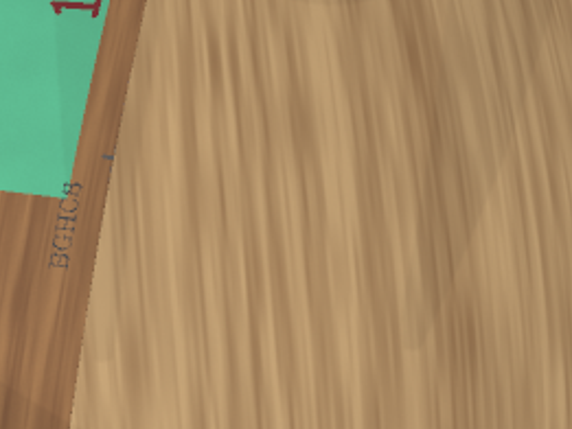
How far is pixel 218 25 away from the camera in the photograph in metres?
0.212

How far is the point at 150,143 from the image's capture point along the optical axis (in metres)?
0.202

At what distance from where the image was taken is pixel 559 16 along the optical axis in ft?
0.754

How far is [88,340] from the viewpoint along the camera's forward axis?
18.9cm

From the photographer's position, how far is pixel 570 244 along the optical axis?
0.698 feet

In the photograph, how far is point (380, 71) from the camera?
216mm

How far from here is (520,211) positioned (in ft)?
0.697

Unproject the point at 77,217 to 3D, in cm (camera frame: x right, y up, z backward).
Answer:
(-6.1, 0.0, -19.5)

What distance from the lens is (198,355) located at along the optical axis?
192mm

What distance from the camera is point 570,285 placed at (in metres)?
0.210
